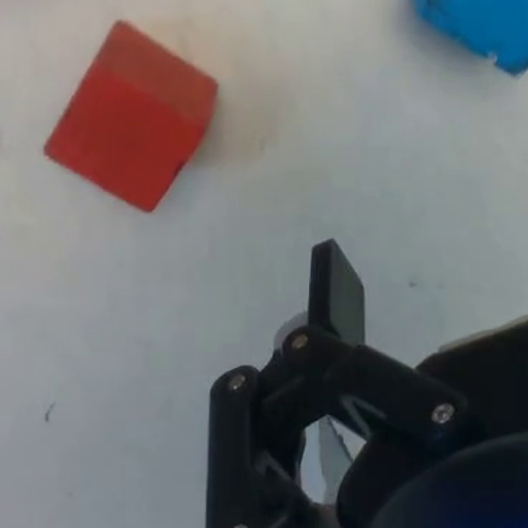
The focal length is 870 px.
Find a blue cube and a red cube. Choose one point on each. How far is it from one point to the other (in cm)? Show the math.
Blue cube: pixel (502, 9), depth ≈ 32.6 cm
Red cube: pixel (138, 116), depth ≈ 34.5 cm
Offset across the image ≈ 14.6 cm
Depth offset = 34.5 - 32.6 = 1.9 cm
Total distance = sqrt(offset across the image^2 + depth offset^2) = sqrt(14.6^2 + 1.9^2) = 14.7 cm
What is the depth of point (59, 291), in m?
0.45
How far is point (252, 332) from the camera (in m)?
0.48
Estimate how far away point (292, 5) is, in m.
0.37
